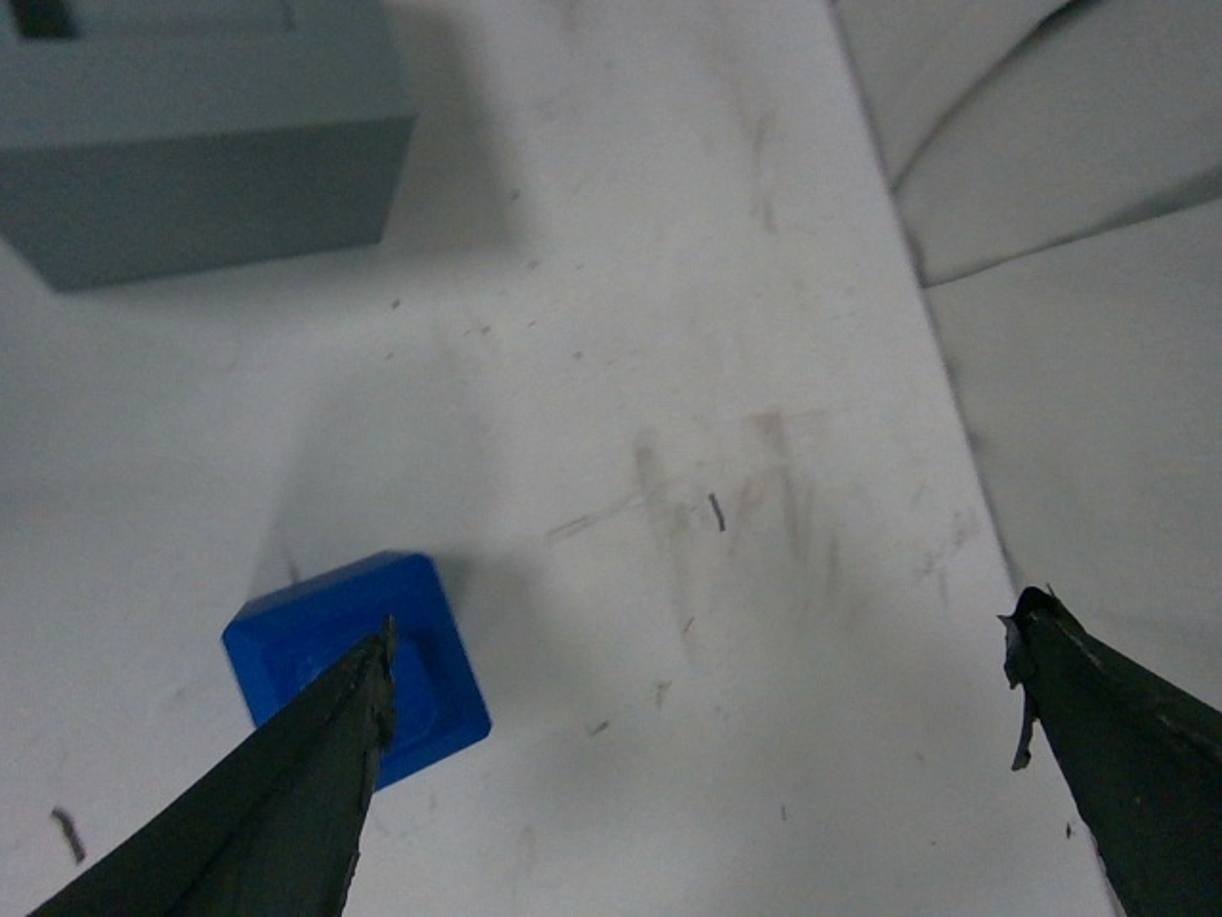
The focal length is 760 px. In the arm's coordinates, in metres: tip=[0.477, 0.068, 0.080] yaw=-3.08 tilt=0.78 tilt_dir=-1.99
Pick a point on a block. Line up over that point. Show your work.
Block: pixel (316, 619)
Where the gripper would land: (424, 601)
Error right in the picture ~ -0.037 m
Error up in the picture ~ -0.002 m
Picture right, in the arm's axes = (cos(yaw), sin(yaw)) = (cos(-3.08), sin(-3.08)) = (-0.998, -0.062)
Picture up, in the arm's axes = (-sin(yaw), cos(yaw)) = (0.062, -0.998)
Move = error right * picture right + error up * picture up = -0.037 * (-0.998, -0.062) + (-0.002) * (0.062, -0.998) = (0.037, 0.004) m
Goal = tip + move = (0.477, 0.068) + (0.037, 0.004) = (0.514, 0.072) m
Length of the move = sqrt(0.037**2 + 0.004**2) = 0.037 m
Lined up before the move (within 0.02 m)? 0.037 >= 0.02, so no
